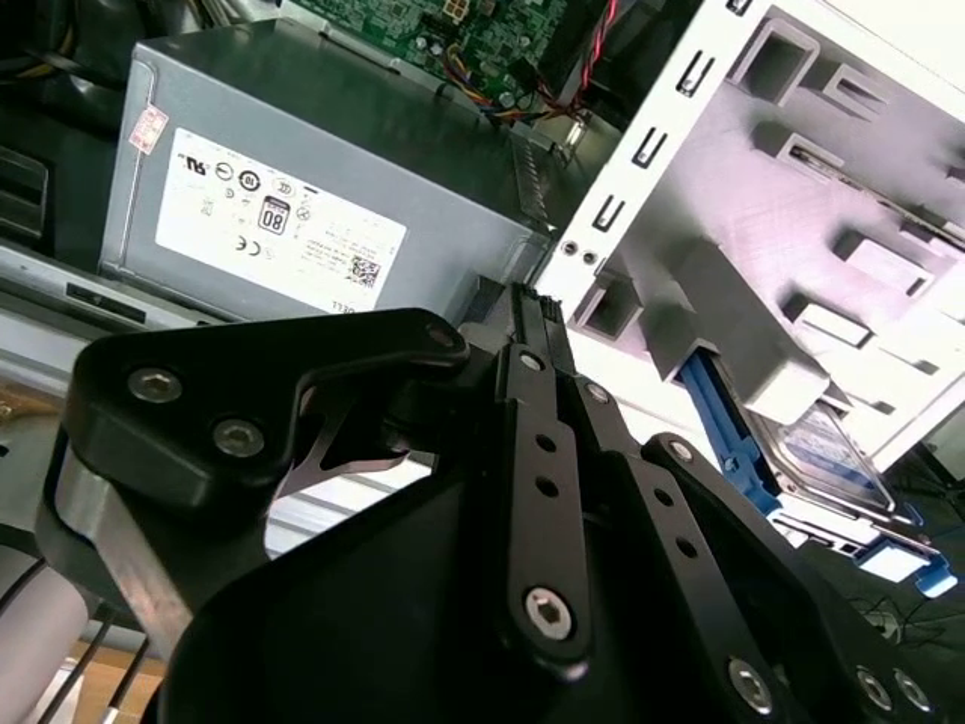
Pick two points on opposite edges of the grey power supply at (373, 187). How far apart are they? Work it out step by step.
Physical size ≈ 14.4 cm
Endpoints: (120, 147), (550, 215)
Size in pixels = √((550 - 120)² + (215 - 147)²) = 435 px
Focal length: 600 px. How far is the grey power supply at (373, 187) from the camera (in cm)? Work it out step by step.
Depth = focal length × physical size / size in pixels = 600 × 14.4 / 435 = 19.9 cm
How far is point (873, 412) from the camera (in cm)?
44.0
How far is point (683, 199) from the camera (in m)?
0.349
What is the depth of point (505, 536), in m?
0.071
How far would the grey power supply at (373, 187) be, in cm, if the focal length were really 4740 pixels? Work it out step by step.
Depth = focal length × physical size / size in pixels = 4740 × 14.4 / 435 = 156.9 cm
